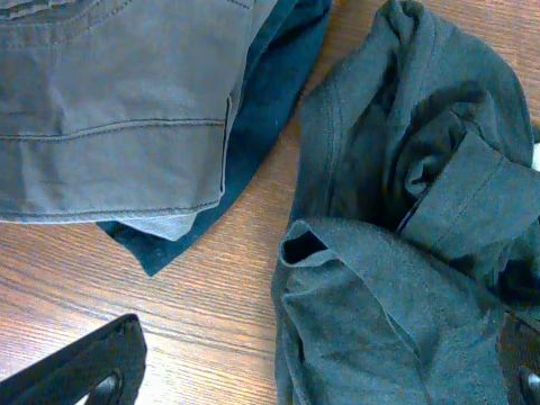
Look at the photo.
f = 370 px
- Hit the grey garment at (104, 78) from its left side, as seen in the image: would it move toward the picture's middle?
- Yes
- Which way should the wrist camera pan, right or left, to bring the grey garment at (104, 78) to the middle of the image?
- Left
